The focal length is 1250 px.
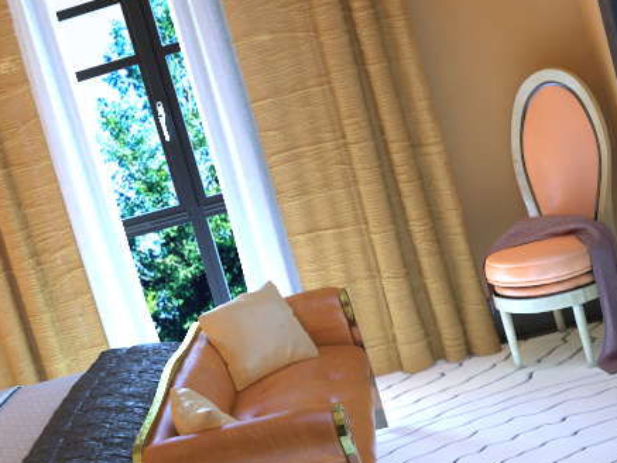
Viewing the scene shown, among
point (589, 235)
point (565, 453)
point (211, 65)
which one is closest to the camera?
point (565, 453)

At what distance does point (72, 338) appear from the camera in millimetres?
5758

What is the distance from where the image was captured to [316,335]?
16.3 feet

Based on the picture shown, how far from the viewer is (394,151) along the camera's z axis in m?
5.47

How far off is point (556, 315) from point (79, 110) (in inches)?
90.3

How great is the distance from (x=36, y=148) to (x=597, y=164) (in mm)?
2428

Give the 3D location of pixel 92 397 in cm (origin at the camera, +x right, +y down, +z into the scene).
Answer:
(-74, 57, 424)

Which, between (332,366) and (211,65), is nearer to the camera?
(332,366)

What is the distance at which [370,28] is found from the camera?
537 centimetres

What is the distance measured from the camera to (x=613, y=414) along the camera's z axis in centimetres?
458

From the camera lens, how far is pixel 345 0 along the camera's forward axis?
17.8 ft

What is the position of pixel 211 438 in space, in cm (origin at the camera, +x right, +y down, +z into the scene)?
(-27, 58, 351)

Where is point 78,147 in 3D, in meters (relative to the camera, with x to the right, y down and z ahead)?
(-1.05, -0.38, 5.65)

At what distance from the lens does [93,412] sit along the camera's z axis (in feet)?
13.3

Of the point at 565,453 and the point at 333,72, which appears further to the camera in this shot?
the point at 333,72

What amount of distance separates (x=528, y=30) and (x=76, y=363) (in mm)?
2520

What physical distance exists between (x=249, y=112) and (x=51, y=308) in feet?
4.23

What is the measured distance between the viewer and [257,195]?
5575 millimetres

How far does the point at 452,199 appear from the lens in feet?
18.1

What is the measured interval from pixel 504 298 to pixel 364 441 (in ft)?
4.90

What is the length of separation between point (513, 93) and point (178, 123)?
1541 millimetres

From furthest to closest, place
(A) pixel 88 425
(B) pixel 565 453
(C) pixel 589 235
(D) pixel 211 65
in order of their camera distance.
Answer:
(D) pixel 211 65 > (C) pixel 589 235 > (B) pixel 565 453 > (A) pixel 88 425

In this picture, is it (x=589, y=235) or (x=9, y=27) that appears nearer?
(x=589, y=235)
